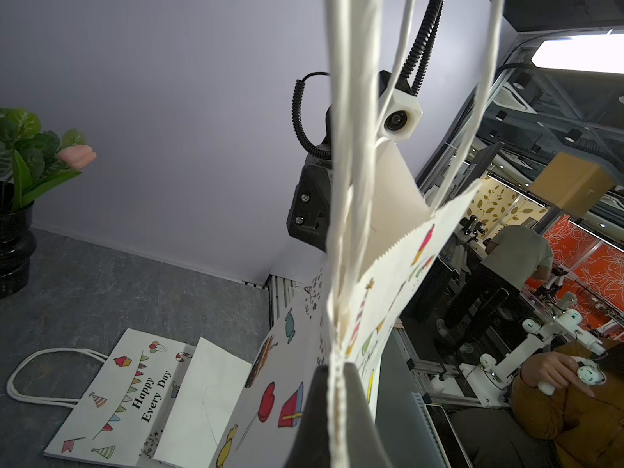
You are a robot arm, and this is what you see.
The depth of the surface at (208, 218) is 737 mm.
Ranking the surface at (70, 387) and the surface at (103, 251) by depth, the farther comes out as the surface at (103, 251).
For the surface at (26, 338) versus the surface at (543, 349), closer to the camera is the surface at (26, 338).
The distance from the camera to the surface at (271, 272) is 873 mm.
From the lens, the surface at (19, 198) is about 454 mm away.
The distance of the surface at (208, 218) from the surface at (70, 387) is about 407 mm.
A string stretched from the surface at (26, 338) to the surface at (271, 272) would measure 530 mm.
